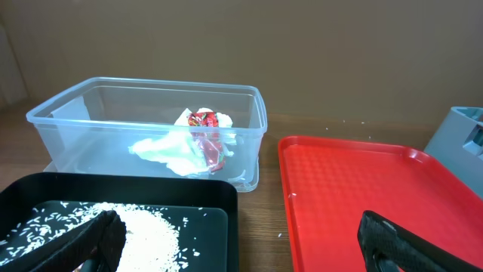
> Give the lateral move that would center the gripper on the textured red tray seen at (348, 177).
Something like 179 mm to the right.
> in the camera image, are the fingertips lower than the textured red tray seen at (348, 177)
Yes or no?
Yes.
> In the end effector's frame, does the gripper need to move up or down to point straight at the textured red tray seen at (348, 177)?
The gripper should go down.
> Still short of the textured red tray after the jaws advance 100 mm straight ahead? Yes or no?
yes
